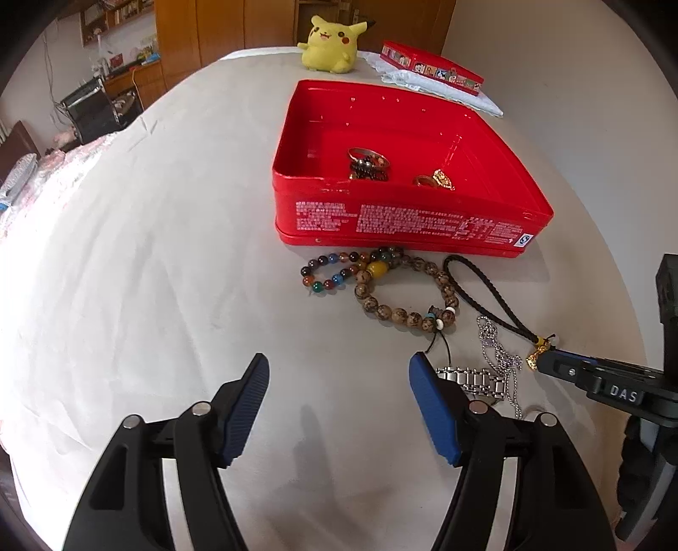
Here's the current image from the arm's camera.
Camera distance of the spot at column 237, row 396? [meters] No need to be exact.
approximately 0.08 m
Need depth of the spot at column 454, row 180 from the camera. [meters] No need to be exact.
approximately 0.28 m
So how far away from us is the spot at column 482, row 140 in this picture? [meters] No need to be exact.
approximately 0.27 m
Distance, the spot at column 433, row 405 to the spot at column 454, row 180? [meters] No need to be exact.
approximately 0.28 m
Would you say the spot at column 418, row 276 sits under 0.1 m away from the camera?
no
